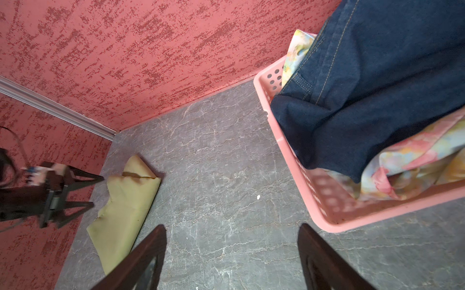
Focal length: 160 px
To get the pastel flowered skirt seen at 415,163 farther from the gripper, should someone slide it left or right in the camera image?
right
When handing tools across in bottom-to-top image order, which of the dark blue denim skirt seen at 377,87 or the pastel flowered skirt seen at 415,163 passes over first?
the pastel flowered skirt
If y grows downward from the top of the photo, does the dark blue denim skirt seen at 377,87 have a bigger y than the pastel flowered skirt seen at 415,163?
no
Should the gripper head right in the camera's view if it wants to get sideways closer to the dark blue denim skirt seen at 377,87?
yes
